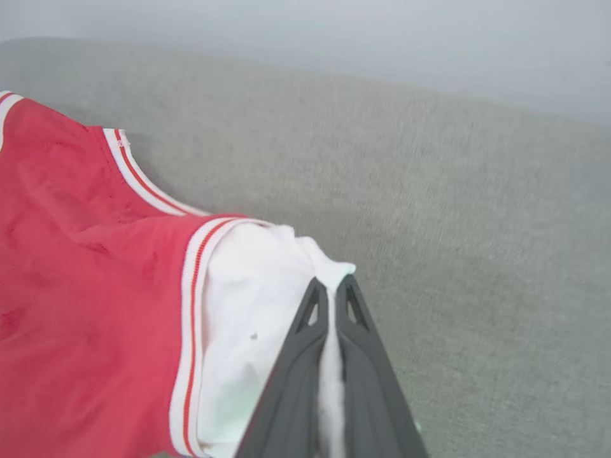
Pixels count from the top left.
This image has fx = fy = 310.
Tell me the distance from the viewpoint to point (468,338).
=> 208 mm.
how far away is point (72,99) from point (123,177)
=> 190 mm.
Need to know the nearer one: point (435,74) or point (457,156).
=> Point (457,156).
